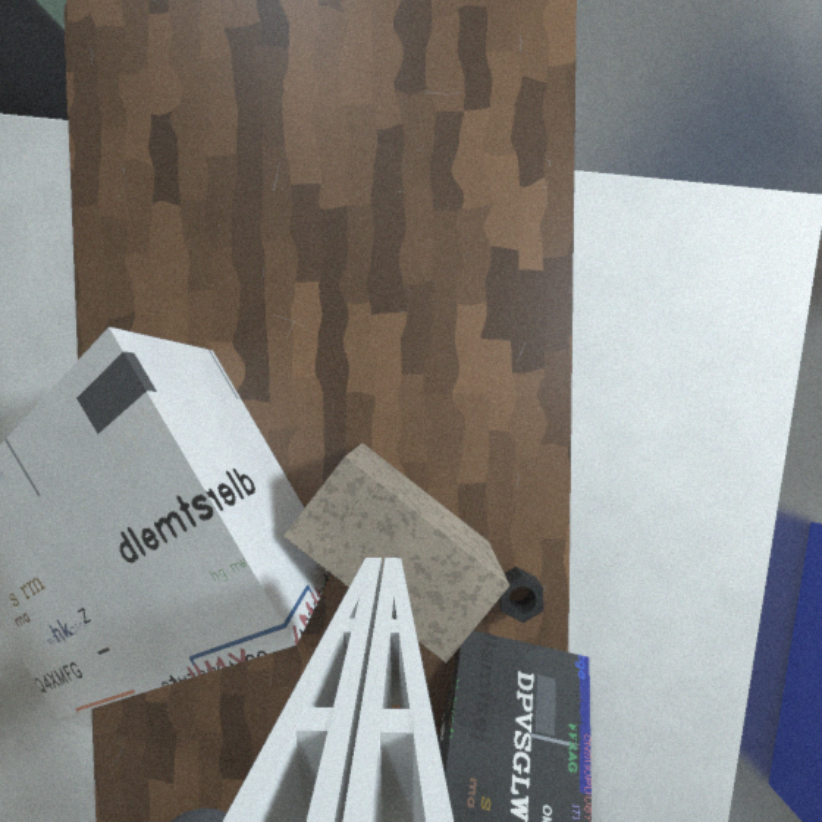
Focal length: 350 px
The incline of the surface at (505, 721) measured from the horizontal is 28 deg.
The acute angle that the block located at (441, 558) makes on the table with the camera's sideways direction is 38 deg.
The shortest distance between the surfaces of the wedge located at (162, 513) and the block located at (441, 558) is 0.6 cm.
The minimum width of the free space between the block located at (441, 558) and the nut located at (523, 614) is 1.4 cm.
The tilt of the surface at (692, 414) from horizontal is 0 deg.
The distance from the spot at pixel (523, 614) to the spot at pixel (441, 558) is 6.4 cm.
